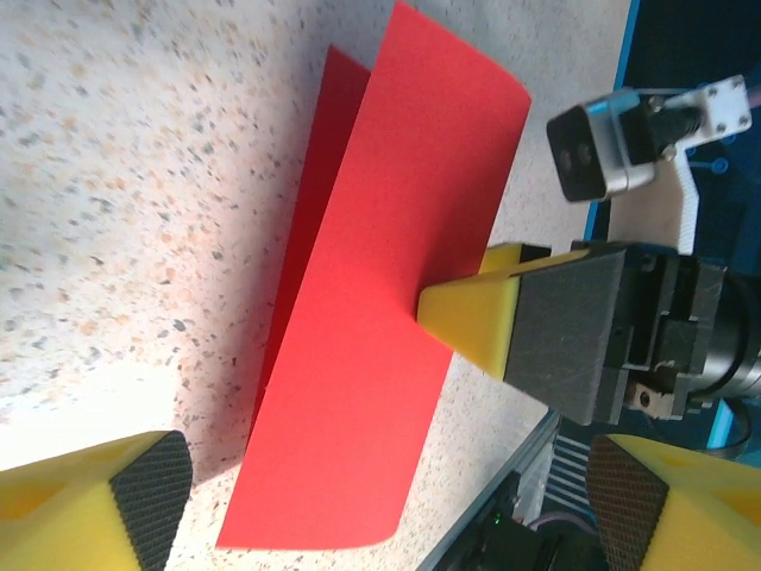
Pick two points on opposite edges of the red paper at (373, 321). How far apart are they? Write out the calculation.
True size ≈ 19.6 cm
Opposite edges: (302, 549), (462, 42)
Size in the image = √((462 - 302)² + (549 - 42)²) = 532 px
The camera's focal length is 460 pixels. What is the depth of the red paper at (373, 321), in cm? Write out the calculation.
Distance = focal length × true size / size in the image = 460 × 19.6 / 532 = 16.9 cm
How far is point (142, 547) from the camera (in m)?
0.077
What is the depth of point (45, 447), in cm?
12.7
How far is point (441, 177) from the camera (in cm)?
16.6
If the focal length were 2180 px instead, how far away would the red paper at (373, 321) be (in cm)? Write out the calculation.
Distance = focal length × true size / size in the image = 2180 × 19.6 / 532 = 80.3 cm
